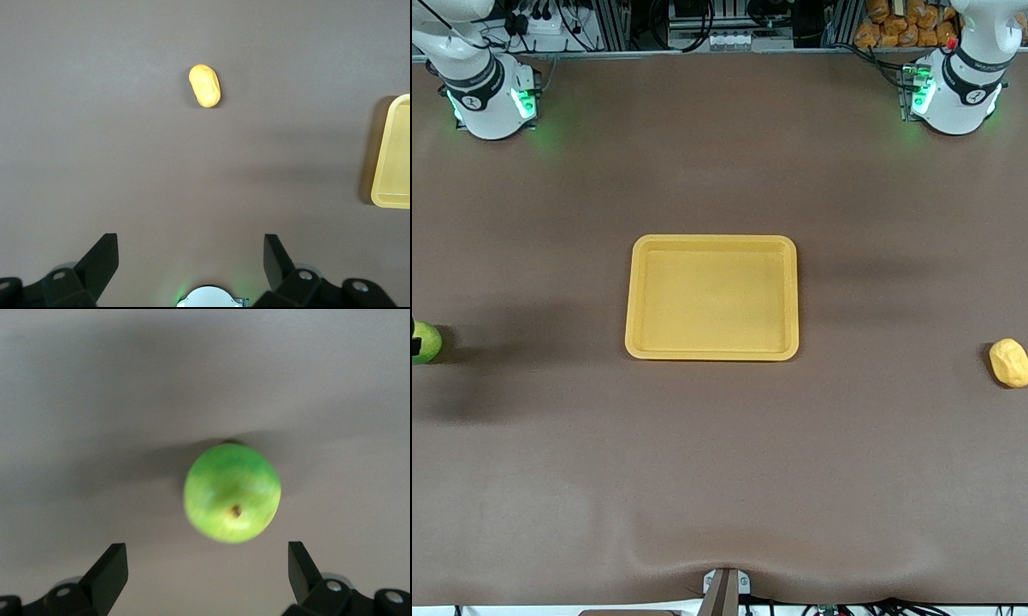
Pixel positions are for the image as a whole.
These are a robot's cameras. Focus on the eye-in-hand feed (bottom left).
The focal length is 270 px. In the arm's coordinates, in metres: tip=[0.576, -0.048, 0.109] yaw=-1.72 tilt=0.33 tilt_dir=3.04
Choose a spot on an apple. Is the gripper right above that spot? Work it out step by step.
Apple: pixel (233, 491)
Going straight down, the gripper lands at: (209, 496)
Offset right in the image ≈ 0.019 m
Offset up in the image ≈ 0.003 m
Image right, in the arm's axes = (cos(yaw), sin(yaw)) = (cos(-1.72), sin(-1.72)) = (-0.149, -0.989)
Image up, in the arm's axes = (-sin(yaw), cos(yaw)) = (0.989, -0.149)
Move = offset right × image right + offset up × image up = 0.019 × (-0.149, -0.989) + 0.003 × (0.989, -0.149) = (0.000, -0.019) m
Target = tip + move = (0.576, -0.048) + (0.000, -0.019) = (0.576, -0.067) m
Length of the move = √(0.000² + (-0.019)²) = 0.019 m
Lined up (within 0.02 m)? 0.019 < 0.02, so yes
